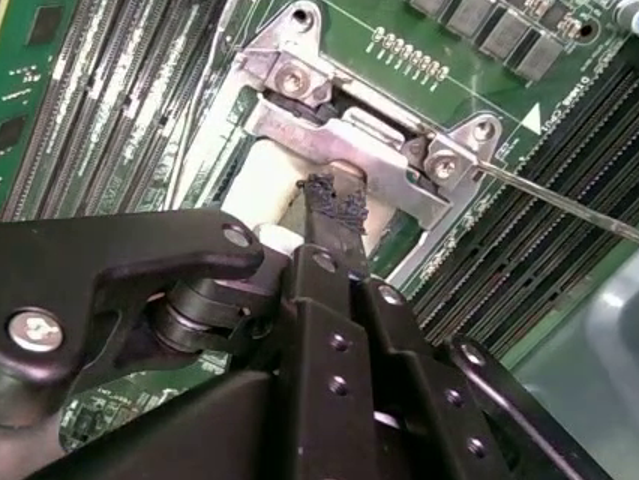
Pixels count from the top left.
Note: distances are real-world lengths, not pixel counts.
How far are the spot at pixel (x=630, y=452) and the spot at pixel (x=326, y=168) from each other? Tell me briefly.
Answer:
It's about 4.2 inches.
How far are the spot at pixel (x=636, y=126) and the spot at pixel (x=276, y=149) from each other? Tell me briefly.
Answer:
It's about 3.6 inches.
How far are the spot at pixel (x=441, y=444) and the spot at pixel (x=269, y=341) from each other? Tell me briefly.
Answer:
It's about 1.3 inches.
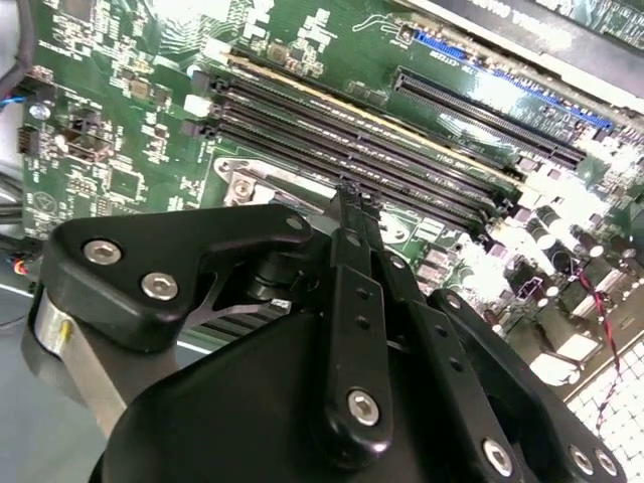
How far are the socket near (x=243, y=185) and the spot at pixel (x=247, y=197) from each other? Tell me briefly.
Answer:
It's about 0.3 inches.
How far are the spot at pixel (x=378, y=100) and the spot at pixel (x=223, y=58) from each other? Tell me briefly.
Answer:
It's about 2.6 inches.
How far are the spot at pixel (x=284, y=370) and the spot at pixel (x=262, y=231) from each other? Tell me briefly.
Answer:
It's about 1.6 inches.
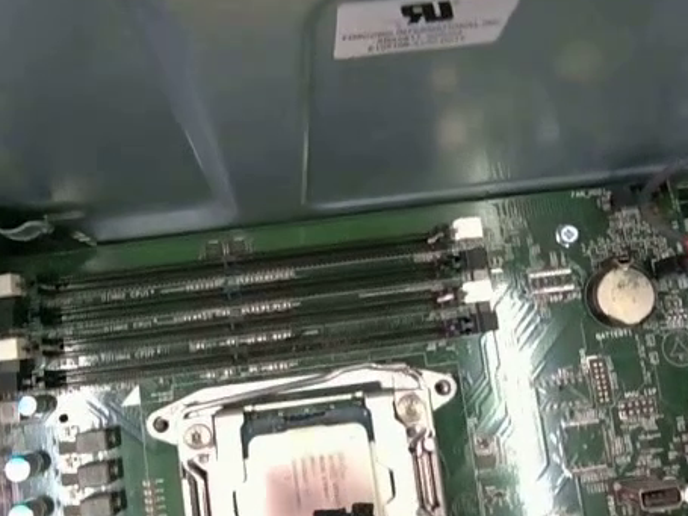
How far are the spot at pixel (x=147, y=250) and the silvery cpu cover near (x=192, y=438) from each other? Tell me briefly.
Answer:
It's about 2.5 inches.
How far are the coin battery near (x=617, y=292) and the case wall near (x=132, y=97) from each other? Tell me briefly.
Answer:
It's about 6.6 inches.
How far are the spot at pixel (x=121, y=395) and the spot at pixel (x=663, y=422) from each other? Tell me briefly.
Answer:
It's about 7.2 inches.
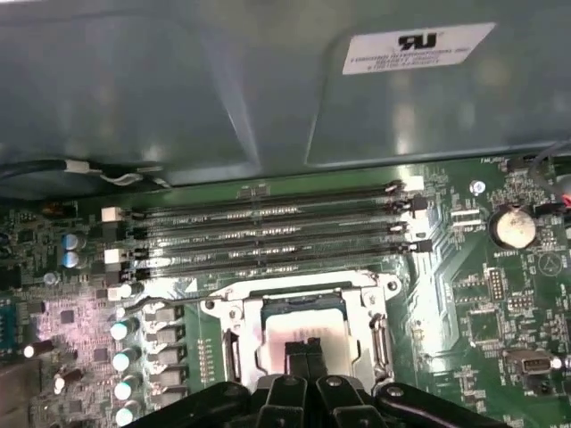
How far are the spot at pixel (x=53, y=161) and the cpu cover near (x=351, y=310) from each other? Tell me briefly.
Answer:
It's about 5.8 inches.
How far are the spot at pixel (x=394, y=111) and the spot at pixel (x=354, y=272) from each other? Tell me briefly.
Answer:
It's about 3.5 inches.
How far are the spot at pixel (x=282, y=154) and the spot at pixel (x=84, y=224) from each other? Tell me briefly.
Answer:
It's about 4.5 inches.
